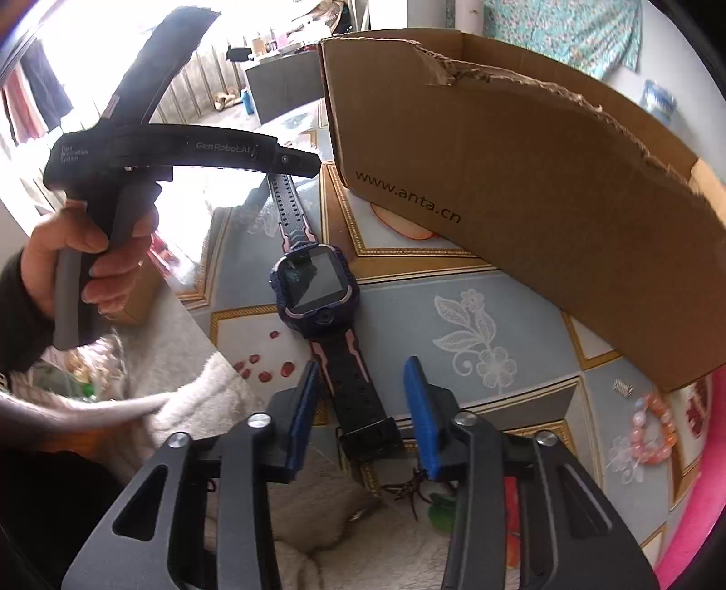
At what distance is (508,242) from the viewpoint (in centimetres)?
13.5

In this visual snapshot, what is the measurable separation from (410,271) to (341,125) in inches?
3.94

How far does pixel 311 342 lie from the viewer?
0.434 ft

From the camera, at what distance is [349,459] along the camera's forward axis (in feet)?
0.35

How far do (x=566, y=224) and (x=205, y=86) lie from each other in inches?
100.51

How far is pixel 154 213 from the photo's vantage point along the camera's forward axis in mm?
125

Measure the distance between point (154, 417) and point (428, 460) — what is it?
0.19 metres

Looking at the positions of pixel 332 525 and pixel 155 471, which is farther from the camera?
pixel 332 525

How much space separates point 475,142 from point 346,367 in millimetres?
119

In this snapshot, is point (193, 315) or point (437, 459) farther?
point (193, 315)

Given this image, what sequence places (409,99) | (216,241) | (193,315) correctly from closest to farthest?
1. (409,99)
2. (193,315)
3. (216,241)

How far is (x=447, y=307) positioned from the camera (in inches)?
5.63

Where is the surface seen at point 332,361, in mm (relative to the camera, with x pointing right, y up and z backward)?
(-12, -28, -125)

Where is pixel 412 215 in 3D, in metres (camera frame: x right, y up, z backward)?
(0.034, 0.055, -0.172)

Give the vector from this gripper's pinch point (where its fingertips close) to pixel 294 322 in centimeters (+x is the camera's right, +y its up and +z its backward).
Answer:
(-3.2, 2.6, -0.1)

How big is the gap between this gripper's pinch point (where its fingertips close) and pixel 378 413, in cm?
2.4

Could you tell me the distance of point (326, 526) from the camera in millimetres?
150

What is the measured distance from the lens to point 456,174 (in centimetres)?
12.6

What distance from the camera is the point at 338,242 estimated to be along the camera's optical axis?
0.17m

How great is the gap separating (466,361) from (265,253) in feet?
0.44

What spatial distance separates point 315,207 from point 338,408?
0.14 metres

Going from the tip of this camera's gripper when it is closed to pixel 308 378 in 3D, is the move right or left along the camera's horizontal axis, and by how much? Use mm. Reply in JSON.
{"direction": "left", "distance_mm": 21}

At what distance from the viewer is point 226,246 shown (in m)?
0.18

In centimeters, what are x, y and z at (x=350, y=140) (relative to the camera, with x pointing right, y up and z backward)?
(-0.6, 9.9, -15.4)

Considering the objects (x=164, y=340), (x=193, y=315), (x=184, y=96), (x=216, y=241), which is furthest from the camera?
(x=184, y=96)

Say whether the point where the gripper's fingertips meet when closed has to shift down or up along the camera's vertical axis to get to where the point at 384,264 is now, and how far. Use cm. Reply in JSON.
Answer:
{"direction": "up", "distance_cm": 5.7}

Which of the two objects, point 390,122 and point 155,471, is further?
point 390,122
